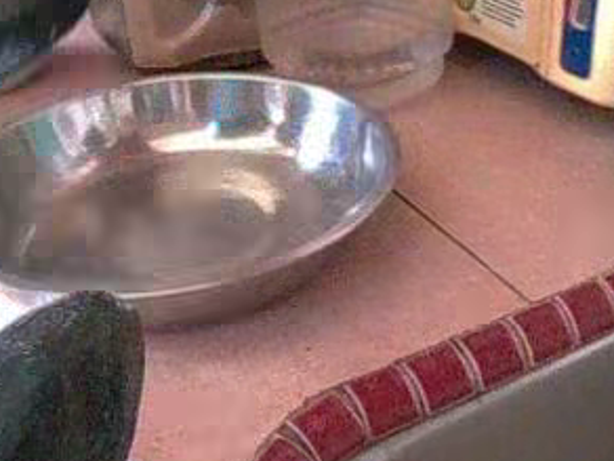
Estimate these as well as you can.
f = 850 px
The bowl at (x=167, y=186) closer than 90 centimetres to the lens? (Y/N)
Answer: Y
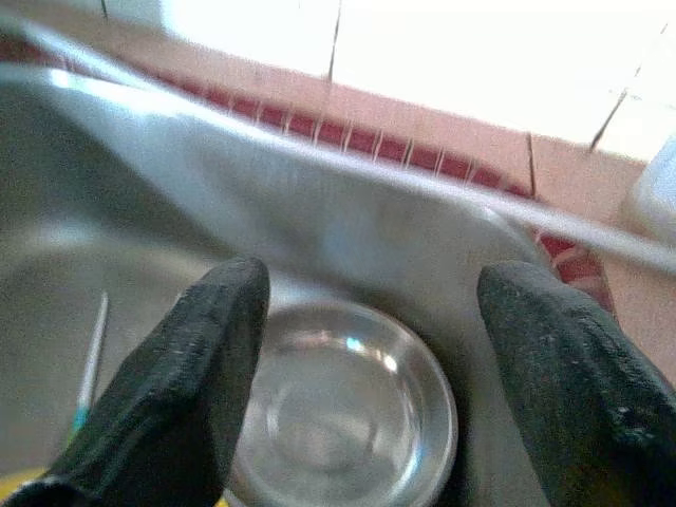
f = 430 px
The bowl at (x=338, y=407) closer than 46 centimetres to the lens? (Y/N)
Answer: Y
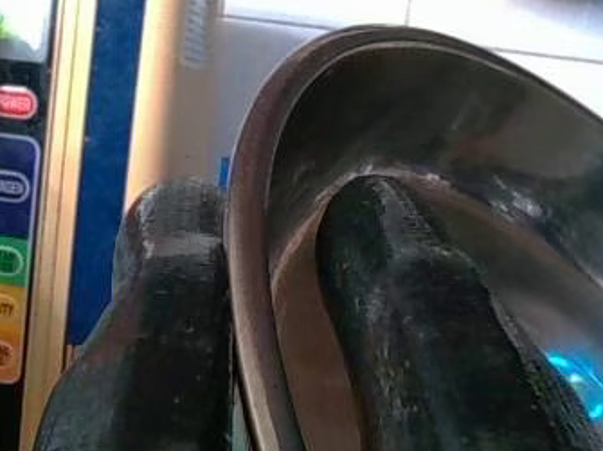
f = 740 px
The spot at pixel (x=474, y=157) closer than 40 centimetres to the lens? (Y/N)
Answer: Y
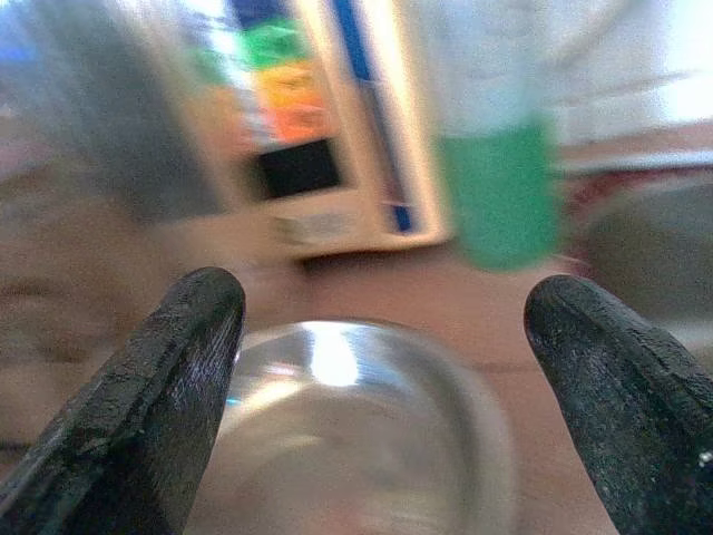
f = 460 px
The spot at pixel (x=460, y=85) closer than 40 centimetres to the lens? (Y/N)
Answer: Y
